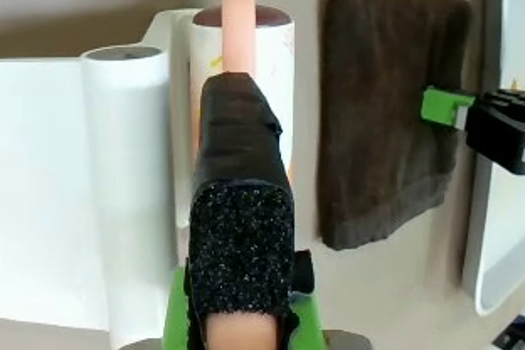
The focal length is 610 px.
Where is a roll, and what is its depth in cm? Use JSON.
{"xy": [125, 78], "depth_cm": 16.6}
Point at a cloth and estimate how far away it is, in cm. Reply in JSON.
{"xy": [389, 44], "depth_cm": 37.8}
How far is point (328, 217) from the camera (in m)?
0.389
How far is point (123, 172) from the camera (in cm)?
17.2
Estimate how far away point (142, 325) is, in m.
0.185
